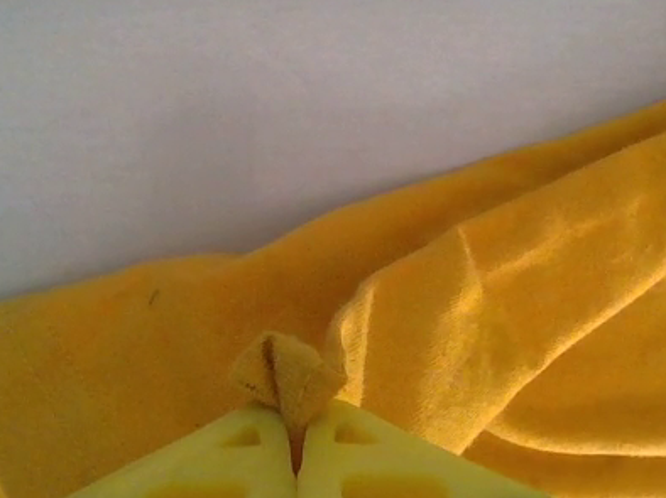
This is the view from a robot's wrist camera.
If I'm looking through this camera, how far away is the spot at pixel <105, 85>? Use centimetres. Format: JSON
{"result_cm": 15.8}

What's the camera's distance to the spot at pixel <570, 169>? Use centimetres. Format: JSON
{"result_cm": 18.2}

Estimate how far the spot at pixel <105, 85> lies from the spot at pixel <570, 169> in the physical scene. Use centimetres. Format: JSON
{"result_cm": 12.4}

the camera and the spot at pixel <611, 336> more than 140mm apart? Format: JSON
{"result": true}

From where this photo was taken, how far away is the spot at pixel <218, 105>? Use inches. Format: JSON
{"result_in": 6.5}

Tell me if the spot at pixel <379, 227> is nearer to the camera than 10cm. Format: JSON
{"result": false}

